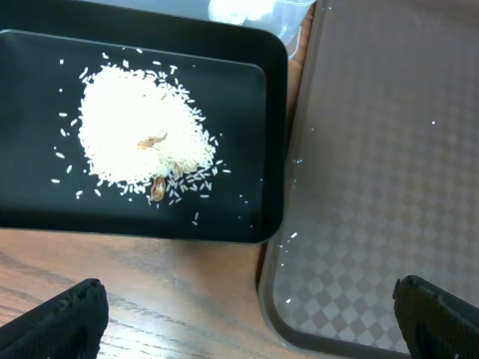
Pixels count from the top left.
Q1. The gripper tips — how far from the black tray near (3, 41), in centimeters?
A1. 32.6

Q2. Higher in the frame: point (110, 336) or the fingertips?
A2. the fingertips

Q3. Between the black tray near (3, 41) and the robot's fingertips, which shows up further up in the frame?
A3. the black tray near (3, 41)

